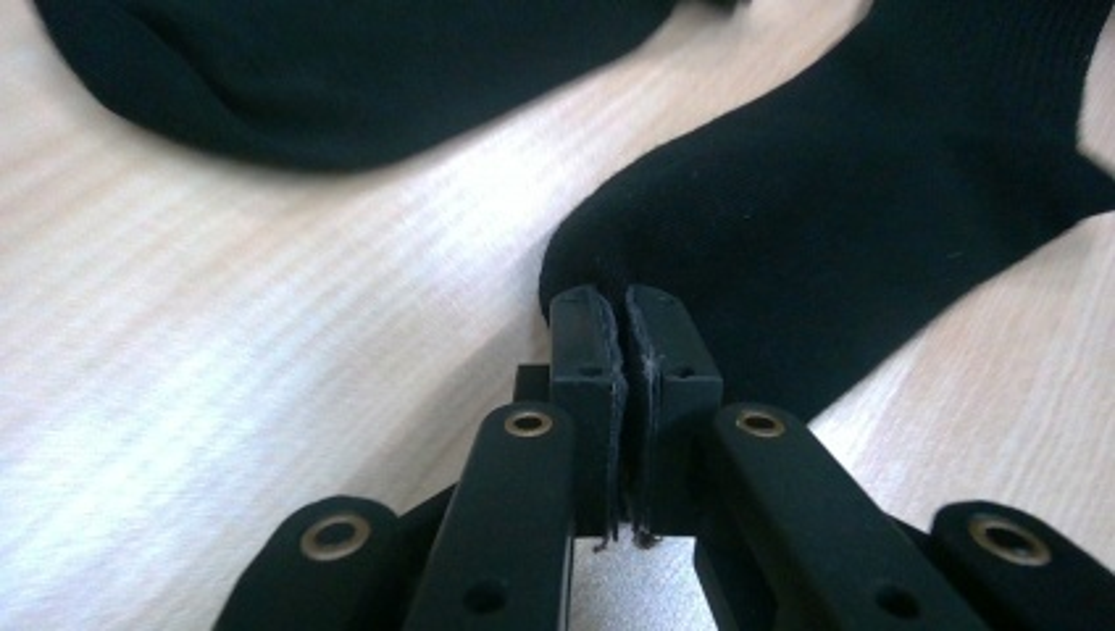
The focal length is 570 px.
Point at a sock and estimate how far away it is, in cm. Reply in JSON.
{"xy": [819, 216], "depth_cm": 14.1}
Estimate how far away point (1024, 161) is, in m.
0.166
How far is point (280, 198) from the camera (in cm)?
12.5
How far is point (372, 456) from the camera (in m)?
0.106
